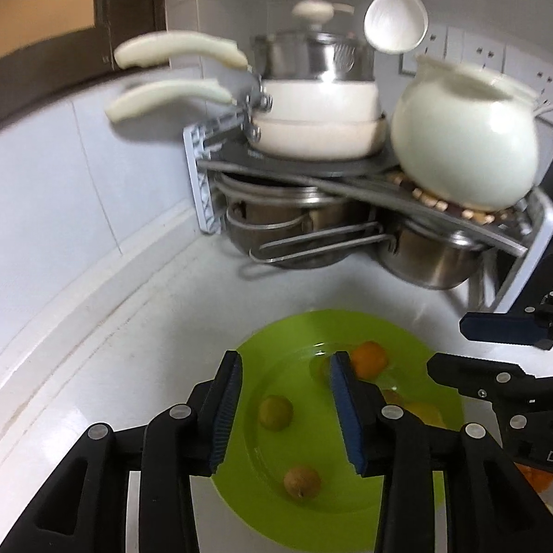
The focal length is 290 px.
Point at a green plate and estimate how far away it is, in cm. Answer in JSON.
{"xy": [282, 355], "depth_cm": 25.6}
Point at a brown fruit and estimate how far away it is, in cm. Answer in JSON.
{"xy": [301, 481], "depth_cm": 16.1}
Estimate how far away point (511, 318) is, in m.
0.12
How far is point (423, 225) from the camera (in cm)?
27.6
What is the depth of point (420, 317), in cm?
29.7
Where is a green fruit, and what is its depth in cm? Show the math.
Pixel: (275, 409)
Opposite edges: (258, 413), (293, 413)
Size in the image = 293 - 258 = 35 px
Actual size ~ 2.6 cm
Depth = focal length * actual size / size in the image = 290 * 2.6 / 35 = 21.5 cm
